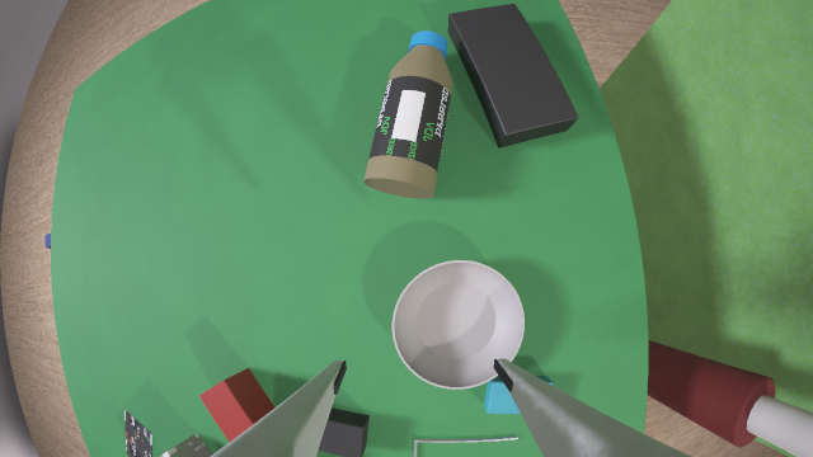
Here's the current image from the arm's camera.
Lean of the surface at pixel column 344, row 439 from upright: 90 deg
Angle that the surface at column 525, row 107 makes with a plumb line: 90 deg
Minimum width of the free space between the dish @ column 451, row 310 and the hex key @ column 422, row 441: 2.3 inches
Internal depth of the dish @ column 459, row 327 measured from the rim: 0.9 inches
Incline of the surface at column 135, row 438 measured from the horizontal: 0 deg
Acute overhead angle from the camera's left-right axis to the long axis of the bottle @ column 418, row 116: 79 deg
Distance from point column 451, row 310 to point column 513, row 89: 6.7 inches
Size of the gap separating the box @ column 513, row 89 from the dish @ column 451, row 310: 3.6 inches
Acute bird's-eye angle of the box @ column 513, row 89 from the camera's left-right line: 74 deg
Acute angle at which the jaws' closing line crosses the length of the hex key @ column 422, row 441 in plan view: 0 deg
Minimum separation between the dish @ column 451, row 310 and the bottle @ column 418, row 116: 1.8 inches
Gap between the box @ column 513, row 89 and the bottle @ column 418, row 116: 0.5 inches
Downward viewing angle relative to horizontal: 82 deg
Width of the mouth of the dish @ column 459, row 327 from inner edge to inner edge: 3.4 inches
